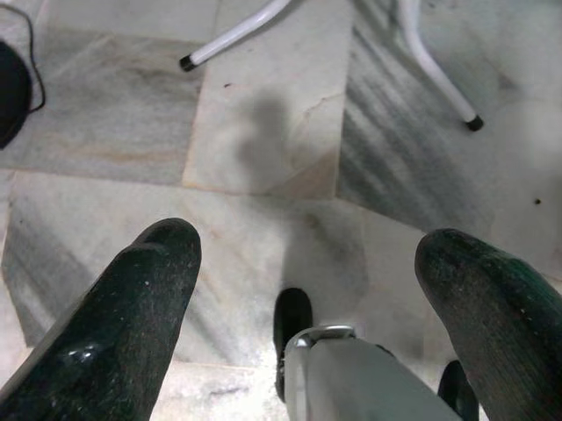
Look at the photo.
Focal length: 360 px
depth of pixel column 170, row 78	0.703 m
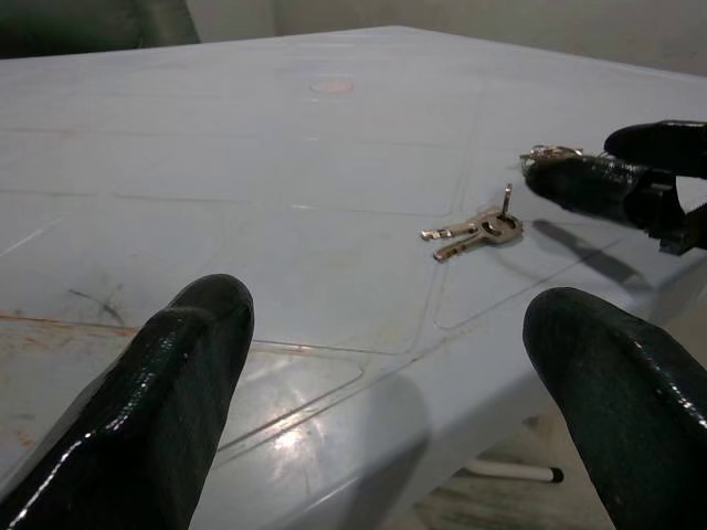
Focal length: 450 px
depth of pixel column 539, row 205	0.266 m
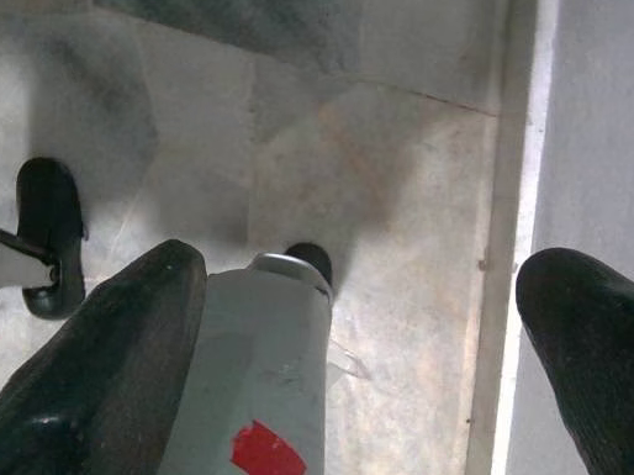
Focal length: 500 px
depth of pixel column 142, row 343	0.071 m
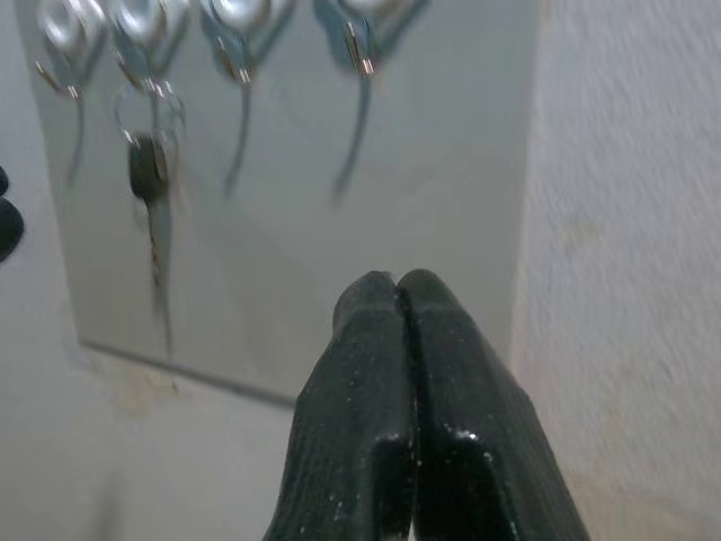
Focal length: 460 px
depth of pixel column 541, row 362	0.182 m
